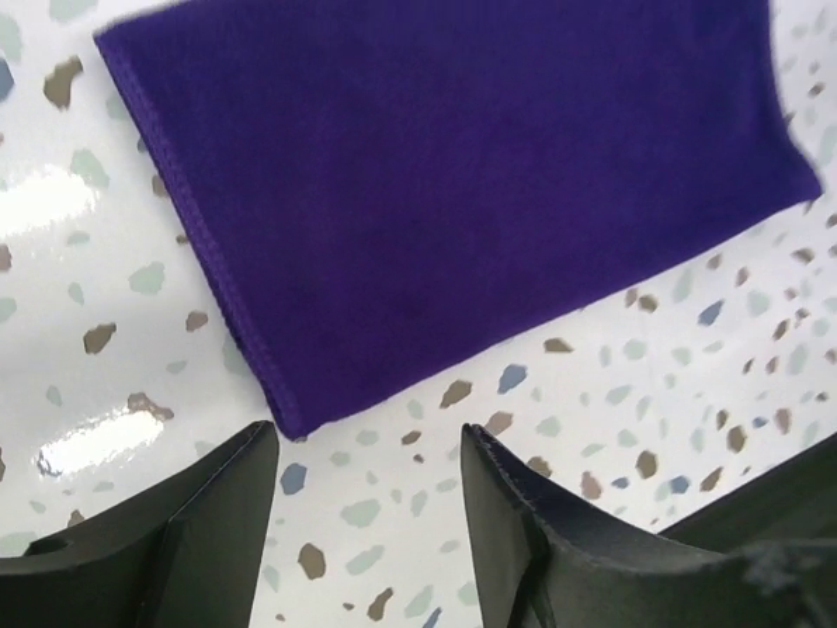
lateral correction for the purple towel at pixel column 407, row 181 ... right
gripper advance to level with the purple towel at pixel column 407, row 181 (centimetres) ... 13
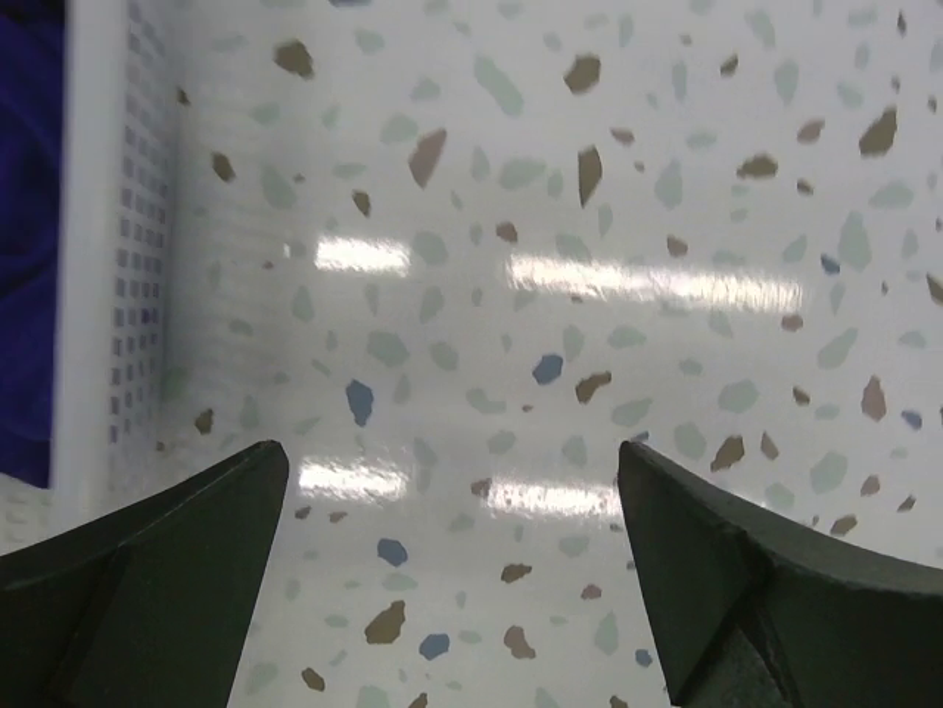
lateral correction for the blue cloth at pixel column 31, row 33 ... left
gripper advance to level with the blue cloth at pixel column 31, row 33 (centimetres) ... 17
